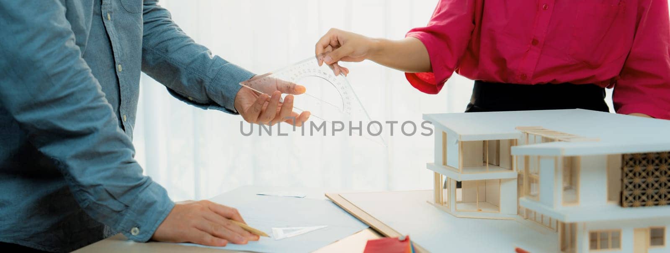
Compute the depth of the transparent triangle ruler at (321,96) in camera coordinates. Reply in plain English.

The camera's distance to the transparent triangle ruler at (321,96) comes out to 1.23 meters.

